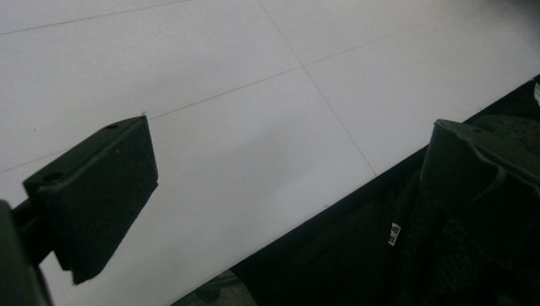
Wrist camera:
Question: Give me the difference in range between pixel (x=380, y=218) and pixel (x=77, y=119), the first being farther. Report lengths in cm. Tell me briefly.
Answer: About 3.4 cm.

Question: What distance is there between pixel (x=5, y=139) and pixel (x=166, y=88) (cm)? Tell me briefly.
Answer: approx 9.3 cm

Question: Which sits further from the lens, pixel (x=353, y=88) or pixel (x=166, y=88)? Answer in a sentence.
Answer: That's pixel (x=353, y=88).

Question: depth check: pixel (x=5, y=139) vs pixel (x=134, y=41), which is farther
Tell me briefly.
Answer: Pixel (x=134, y=41), I'd say.

